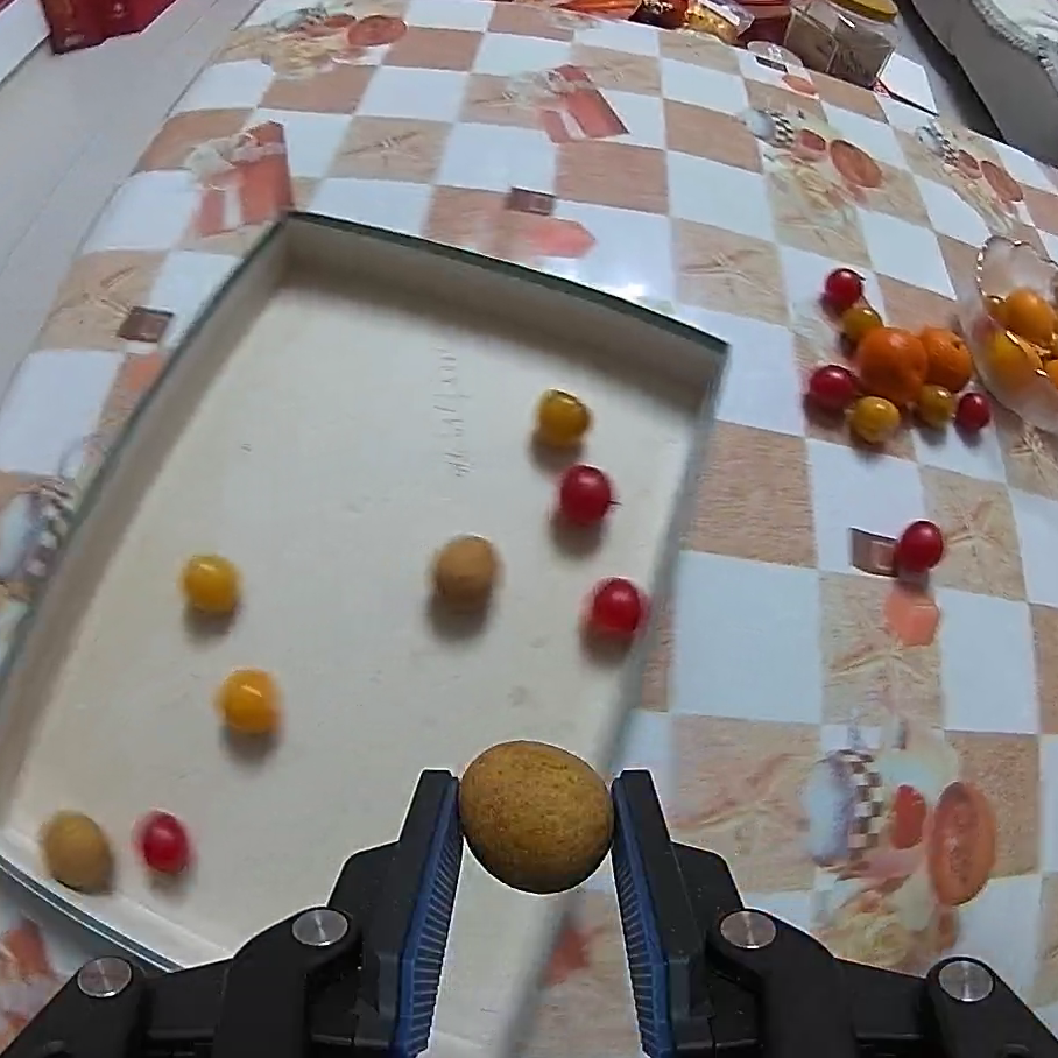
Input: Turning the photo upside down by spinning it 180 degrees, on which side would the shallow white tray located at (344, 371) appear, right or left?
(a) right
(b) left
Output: a
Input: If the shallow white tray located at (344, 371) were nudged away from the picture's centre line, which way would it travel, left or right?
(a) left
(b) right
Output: a
